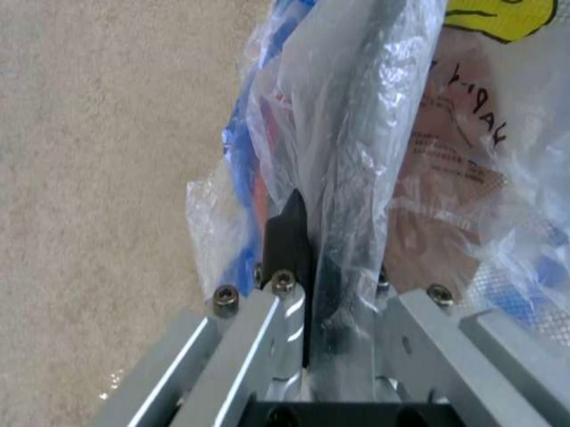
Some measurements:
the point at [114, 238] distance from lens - 41.4 centimeters
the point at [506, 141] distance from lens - 19.4 centimeters
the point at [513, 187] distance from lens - 19.7 centimeters
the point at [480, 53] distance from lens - 18.3 centimeters
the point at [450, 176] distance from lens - 21.2 centimeters
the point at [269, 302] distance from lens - 8.4 centimeters
